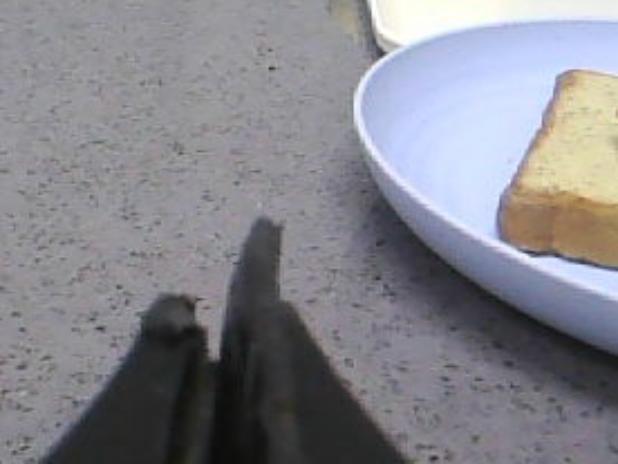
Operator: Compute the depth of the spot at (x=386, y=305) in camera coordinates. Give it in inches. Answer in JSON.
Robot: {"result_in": 11.7}
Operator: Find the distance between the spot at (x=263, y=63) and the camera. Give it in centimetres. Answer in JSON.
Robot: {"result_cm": 46.0}
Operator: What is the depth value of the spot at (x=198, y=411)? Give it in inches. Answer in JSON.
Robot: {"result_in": 4.1}
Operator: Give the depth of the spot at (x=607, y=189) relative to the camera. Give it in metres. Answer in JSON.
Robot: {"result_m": 0.314}
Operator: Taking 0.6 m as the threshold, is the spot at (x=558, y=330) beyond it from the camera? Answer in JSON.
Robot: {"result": false}
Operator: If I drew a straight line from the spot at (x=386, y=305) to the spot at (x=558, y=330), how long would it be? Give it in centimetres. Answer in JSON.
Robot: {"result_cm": 4.6}
